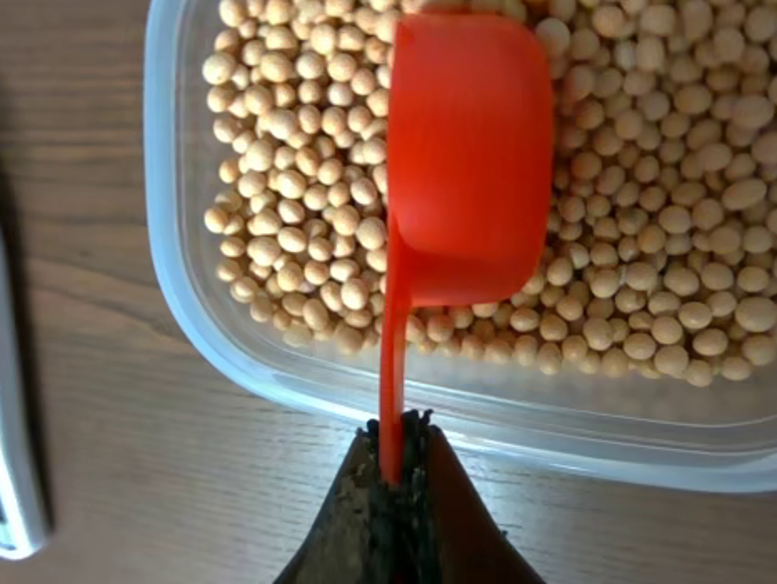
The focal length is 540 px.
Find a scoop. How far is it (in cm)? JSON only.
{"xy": [472, 105], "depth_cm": 9.6}
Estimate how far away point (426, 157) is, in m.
0.096
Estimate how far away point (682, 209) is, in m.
0.118
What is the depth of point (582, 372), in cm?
12.8
